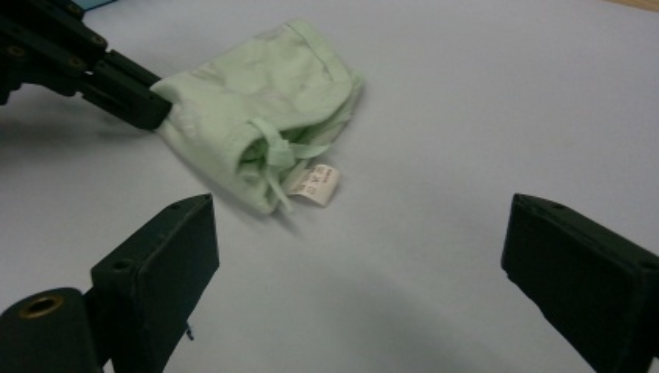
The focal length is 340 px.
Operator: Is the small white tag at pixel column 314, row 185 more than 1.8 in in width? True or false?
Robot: false
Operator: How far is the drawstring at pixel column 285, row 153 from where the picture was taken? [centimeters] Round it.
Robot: 15 cm
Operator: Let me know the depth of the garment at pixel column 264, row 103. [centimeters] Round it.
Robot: 19 cm
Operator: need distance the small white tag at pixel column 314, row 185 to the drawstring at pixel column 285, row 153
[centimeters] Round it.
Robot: 3 cm
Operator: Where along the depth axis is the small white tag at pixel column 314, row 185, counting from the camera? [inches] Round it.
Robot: 7 in
